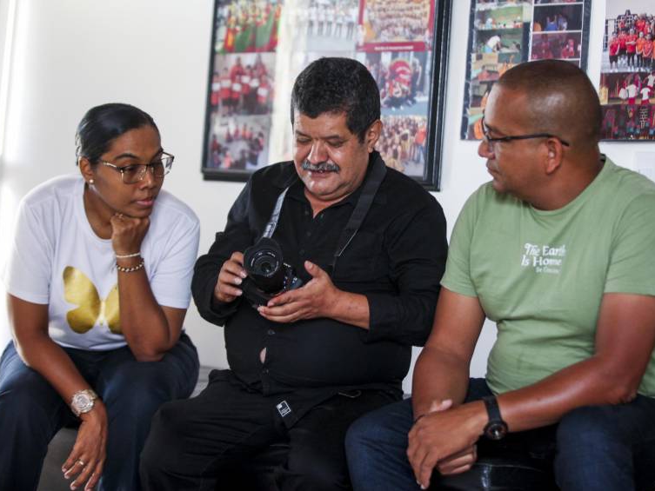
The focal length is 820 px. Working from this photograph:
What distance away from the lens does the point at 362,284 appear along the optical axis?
2.09m

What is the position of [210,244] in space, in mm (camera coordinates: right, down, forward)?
(-503, -4, 3508)

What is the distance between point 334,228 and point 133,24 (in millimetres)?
1978

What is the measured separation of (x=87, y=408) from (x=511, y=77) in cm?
133

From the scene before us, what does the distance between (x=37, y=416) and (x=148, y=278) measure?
0.47m

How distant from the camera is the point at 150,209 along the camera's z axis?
229 centimetres

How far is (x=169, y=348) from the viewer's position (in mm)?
2306

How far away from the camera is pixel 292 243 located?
7.05 ft

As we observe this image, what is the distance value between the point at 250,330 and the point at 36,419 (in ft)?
1.93

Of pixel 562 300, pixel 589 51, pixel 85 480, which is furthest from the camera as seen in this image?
pixel 589 51

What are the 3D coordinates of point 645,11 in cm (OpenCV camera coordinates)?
(107, -79, 274)

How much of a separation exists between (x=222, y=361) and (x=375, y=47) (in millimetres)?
1442

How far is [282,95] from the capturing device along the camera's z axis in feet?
11.0

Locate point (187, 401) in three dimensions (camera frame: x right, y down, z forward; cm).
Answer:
(-35, 40, 207)

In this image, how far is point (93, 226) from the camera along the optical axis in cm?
232

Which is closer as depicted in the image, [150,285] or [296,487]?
[296,487]

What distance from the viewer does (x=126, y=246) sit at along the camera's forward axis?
7.32 feet

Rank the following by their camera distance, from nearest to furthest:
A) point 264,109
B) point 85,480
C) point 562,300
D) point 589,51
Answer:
1. point 562,300
2. point 85,480
3. point 589,51
4. point 264,109

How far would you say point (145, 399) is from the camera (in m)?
2.14

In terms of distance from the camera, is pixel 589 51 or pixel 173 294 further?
pixel 589 51

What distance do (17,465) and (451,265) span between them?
1.18m

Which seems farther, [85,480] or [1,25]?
[1,25]

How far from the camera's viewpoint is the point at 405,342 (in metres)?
2.05
